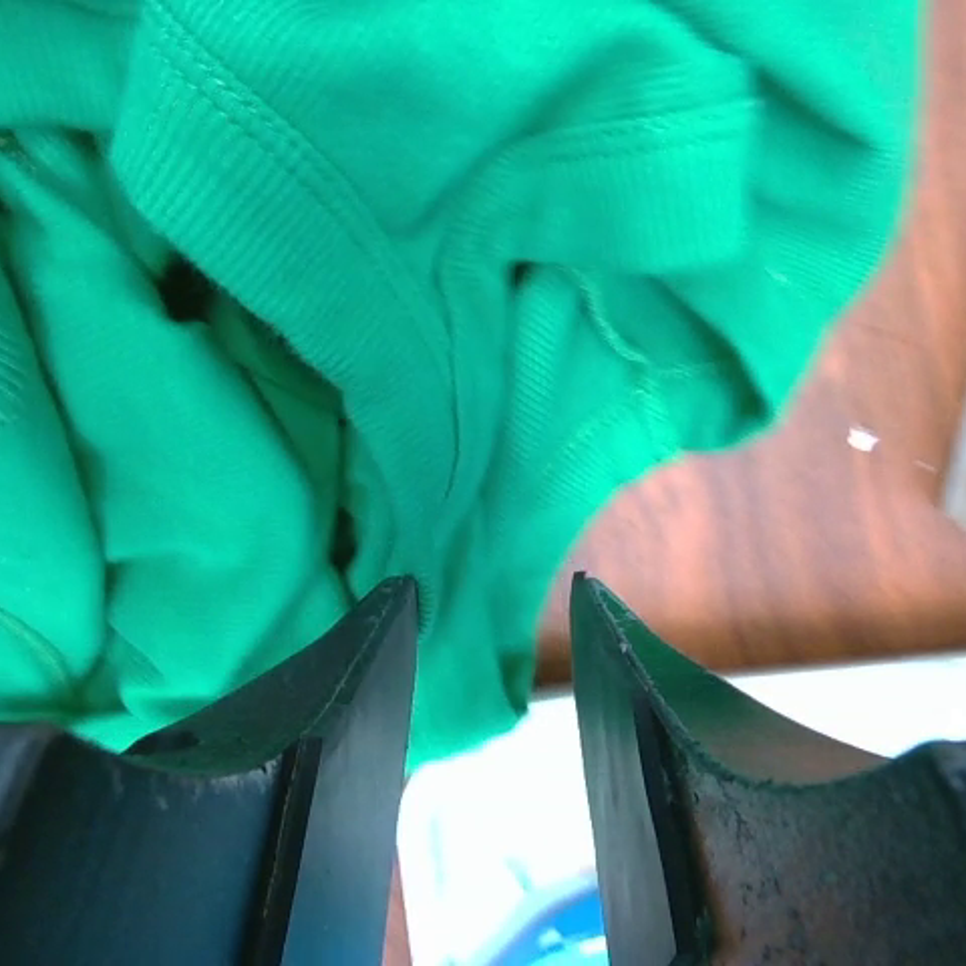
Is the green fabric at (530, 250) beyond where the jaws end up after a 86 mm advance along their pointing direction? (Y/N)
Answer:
N
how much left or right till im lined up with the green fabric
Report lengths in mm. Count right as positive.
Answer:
+7
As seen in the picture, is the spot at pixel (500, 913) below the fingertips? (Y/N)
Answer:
Y
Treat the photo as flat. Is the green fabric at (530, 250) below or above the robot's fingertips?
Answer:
above
